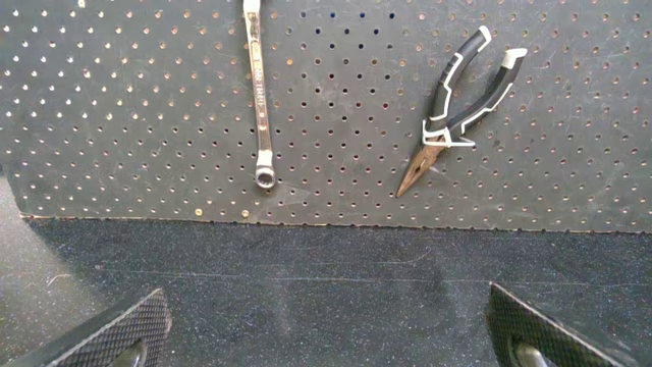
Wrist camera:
- range to the spot at pixel (103,252): 13 in.
- Euclidean the spot at pixel (189,264)–the spot at pixel (391,264): 8 in.
- the spot at pixel (189,264) depth estimate: 12 in.
- which nearer the spot at pixel (486,287) or the spot at pixel (160,185): The spot at pixel (486,287).
- the spot at pixel (391,264) distance from viewpoint: 12 in.
- depth reading for the spot at pixel (559,44): 11 in.
- the spot at pixel (398,222) z distance from camera: 14 in.
